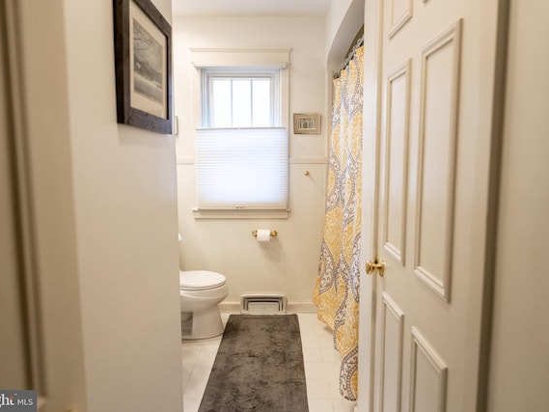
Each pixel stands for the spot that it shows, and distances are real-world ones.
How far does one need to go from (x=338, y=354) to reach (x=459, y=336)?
1763 mm

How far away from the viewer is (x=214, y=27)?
2.73m

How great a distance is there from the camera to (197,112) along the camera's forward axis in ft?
9.20

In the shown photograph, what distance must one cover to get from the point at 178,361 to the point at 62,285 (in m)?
0.97

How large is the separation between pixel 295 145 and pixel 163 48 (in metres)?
1.81

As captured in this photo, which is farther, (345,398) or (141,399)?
(345,398)

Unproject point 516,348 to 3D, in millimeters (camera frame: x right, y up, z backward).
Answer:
(415, -244, -555)

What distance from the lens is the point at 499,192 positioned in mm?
595

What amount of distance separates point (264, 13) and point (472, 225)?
104 inches

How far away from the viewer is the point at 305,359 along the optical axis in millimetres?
2240

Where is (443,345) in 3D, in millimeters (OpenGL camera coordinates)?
(411, -340, -792)

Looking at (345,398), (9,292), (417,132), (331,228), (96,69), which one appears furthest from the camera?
(331,228)

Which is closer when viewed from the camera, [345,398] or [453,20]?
[453,20]

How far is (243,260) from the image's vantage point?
2.93m

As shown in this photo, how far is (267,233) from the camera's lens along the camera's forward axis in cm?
283

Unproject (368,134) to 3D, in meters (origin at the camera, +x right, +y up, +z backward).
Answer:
(0.41, 0.31, -1.43)

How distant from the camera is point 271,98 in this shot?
9.50 ft

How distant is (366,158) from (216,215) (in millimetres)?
1734

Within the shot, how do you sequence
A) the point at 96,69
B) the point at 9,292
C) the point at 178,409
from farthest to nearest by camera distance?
the point at 178,409, the point at 96,69, the point at 9,292

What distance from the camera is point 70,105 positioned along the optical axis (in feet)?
2.07

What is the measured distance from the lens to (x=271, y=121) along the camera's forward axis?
2905 mm

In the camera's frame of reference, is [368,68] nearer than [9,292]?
No

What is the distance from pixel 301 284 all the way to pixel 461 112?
7.94 ft
